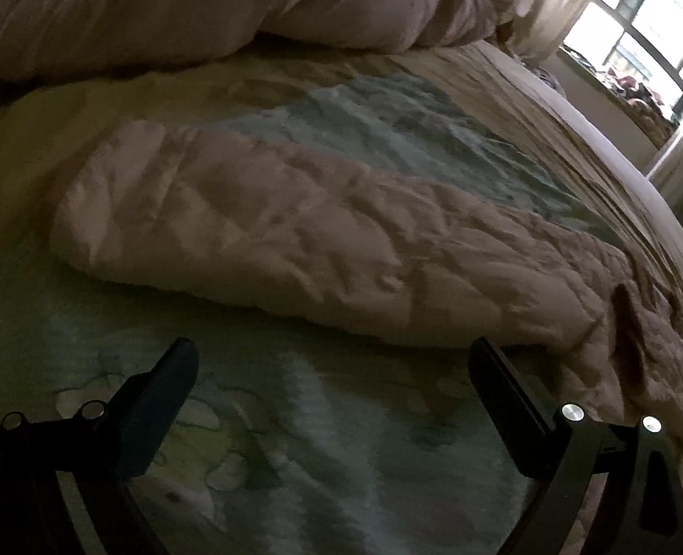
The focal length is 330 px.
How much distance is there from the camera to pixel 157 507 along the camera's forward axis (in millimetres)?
106

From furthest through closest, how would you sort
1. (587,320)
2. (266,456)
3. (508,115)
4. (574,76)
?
(574,76), (508,115), (587,320), (266,456)

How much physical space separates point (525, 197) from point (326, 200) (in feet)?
1.076

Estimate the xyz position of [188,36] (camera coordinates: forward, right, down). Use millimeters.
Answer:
(277, -176, -274)

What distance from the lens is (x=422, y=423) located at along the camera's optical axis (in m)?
0.183

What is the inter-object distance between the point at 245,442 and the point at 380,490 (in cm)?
7.5

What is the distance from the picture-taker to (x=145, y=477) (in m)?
0.113

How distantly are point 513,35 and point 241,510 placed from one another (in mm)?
2600

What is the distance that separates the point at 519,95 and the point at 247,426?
1.021 m

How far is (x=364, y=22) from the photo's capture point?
40.8cm

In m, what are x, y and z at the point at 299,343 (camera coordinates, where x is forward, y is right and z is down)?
(0.186, -0.024, 0.038)

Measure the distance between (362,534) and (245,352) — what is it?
117 millimetres

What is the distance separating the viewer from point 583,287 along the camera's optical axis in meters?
0.256

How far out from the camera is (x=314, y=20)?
373mm

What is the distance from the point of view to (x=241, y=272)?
16.1 centimetres

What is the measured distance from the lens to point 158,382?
0.262 ft

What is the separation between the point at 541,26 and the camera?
4.907ft

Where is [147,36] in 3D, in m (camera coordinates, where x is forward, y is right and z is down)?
(0.244, -0.213, -0.260)

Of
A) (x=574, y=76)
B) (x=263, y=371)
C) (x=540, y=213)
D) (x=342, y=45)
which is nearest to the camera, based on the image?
(x=263, y=371)

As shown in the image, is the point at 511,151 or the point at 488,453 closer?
the point at 488,453

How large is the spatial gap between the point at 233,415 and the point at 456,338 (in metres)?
0.137

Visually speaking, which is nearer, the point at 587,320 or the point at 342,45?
the point at 587,320

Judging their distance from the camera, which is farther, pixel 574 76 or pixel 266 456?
pixel 574 76
